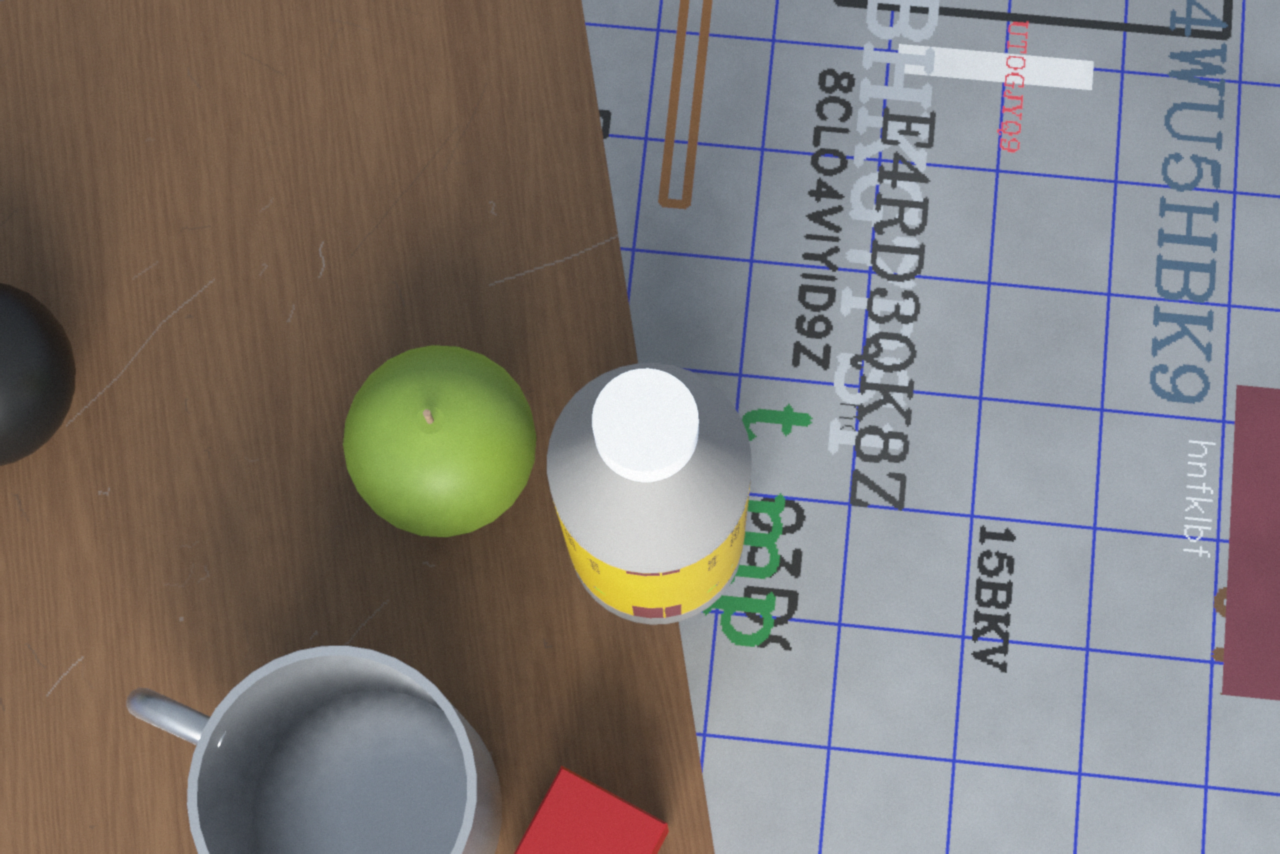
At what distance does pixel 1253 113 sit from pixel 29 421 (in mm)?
458

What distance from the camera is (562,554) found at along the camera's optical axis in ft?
2.676

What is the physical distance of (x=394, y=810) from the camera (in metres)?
0.792

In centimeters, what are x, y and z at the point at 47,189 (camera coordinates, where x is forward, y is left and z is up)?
(85.3, 22.2, 8.9)

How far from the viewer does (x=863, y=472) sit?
82.0 cm

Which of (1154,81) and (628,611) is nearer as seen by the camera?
(628,611)

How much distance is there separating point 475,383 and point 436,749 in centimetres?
13.1

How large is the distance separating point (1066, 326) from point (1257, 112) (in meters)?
0.111

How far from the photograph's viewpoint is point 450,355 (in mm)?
780

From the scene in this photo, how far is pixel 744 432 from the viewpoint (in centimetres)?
69.5

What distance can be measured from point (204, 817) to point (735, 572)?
208 millimetres

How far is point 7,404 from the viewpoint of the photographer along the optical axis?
776 millimetres

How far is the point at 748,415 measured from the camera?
0.826 metres

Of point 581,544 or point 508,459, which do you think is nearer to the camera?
point 581,544

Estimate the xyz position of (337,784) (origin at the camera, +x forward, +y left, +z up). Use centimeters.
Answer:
(79.5, 10.6, -12.5)

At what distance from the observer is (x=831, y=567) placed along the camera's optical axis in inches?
31.99

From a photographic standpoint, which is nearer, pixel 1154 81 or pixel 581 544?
pixel 581 544

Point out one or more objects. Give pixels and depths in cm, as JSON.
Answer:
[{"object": "bottle", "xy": [651, 490], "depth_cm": 66.2}]
